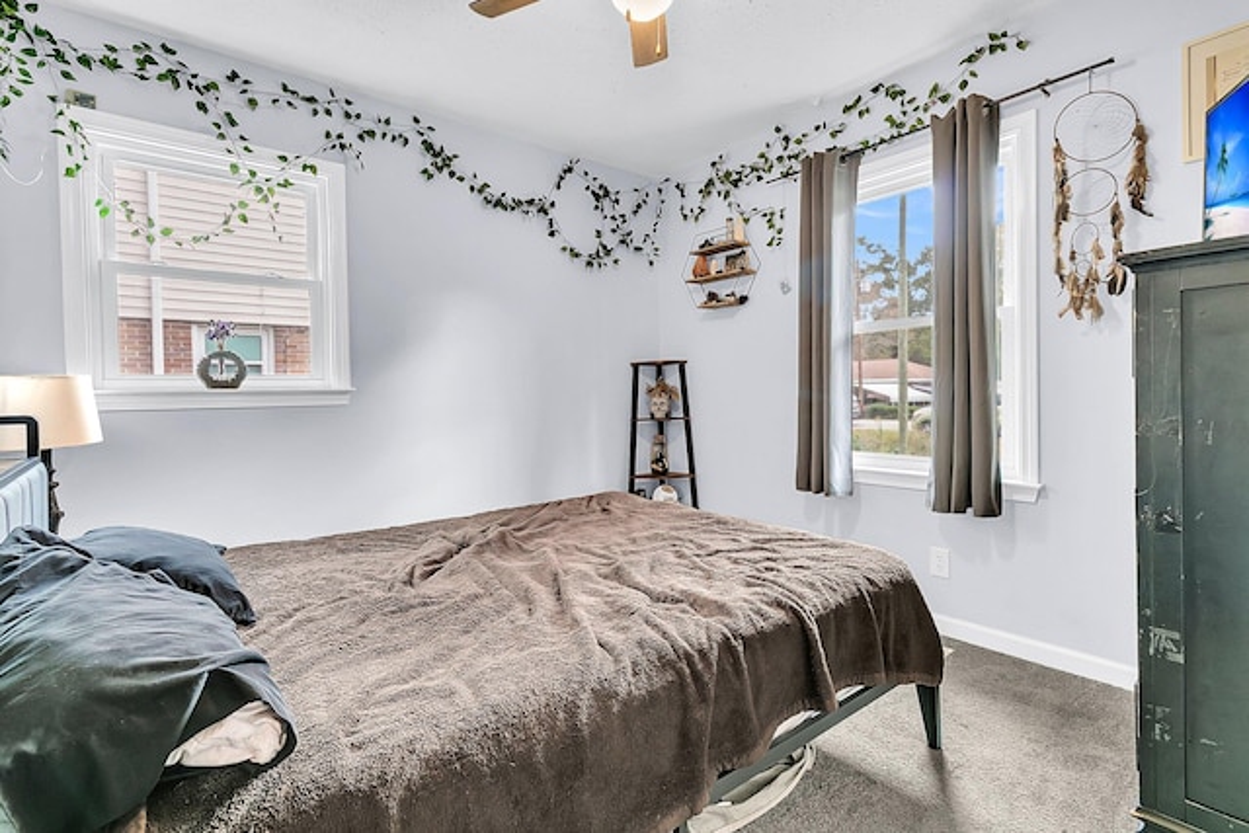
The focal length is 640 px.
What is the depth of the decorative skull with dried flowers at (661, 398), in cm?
414.5
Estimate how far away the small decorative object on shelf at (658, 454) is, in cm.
424.2
